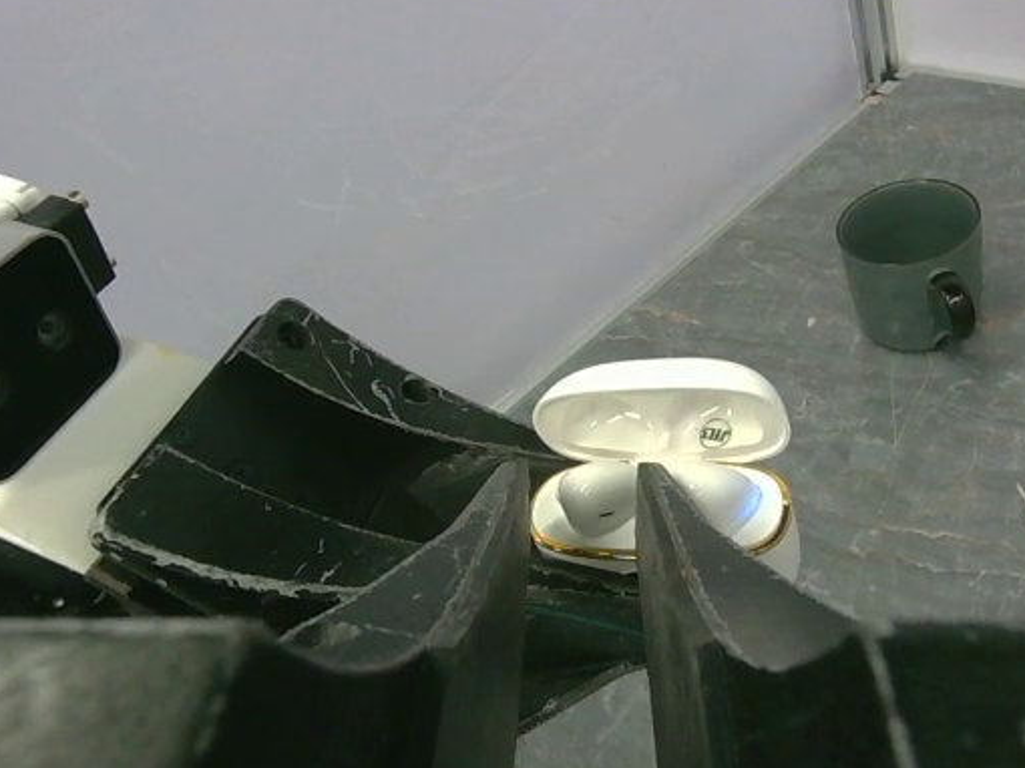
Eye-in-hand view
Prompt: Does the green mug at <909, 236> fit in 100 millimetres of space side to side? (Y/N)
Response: Y

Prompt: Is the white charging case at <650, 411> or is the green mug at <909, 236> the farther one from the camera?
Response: green mug

